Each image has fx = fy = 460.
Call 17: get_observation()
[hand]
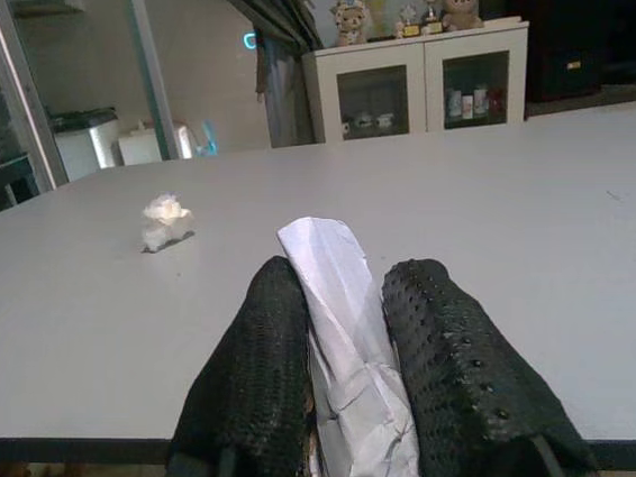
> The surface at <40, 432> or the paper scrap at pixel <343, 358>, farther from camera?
Seen from the camera, of the surface at <40, 432> and the paper scrap at pixel <343, 358> the further one is the surface at <40, 432>.
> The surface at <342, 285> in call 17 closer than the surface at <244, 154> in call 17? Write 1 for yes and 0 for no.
1
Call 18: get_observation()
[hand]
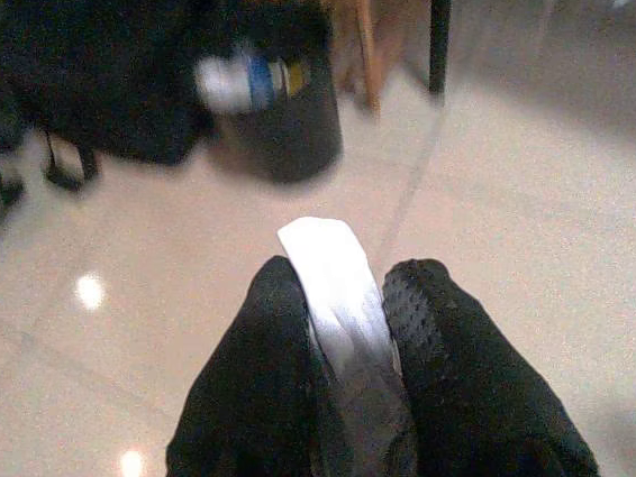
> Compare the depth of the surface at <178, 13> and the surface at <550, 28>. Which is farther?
As for the surface at <178, 13> and the surface at <550, 28>, the farther away is the surface at <550, 28>.
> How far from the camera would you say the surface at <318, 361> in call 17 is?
Along the camera's viewing axis, the surface at <318, 361> in call 17 is 8.0 cm out.
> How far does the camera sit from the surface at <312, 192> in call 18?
The surface at <312, 192> in call 18 appears at a camera distance of 86.9 cm.
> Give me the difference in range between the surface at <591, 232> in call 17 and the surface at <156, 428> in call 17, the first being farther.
From the camera, the surface at <591, 232> in call 17 is more distant than the surface at <156, 428> in call 17 by 13.4 cm.
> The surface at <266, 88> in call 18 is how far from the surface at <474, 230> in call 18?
The straight-line distance between the surface at <474, 230> in call 18 and the surface at <266, 88> in call 18 is 43.6 cm.
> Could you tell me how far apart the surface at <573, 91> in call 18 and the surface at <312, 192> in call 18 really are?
Between the surface at <573, 91> in call 18 and the surface at <312, 192> in call 18, the distance is 52.8 cm.
